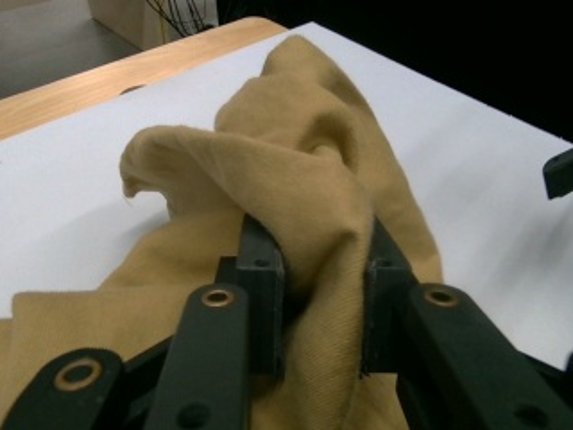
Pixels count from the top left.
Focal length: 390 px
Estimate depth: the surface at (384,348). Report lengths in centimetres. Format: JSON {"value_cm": 8.2}
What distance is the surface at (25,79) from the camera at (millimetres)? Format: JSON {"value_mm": 1412}
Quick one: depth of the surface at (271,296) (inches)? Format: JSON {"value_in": 3.2}
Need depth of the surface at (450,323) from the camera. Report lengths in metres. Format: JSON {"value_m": 0.066}
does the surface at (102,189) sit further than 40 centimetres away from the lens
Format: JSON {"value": false}
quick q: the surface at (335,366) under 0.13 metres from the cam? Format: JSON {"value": true}
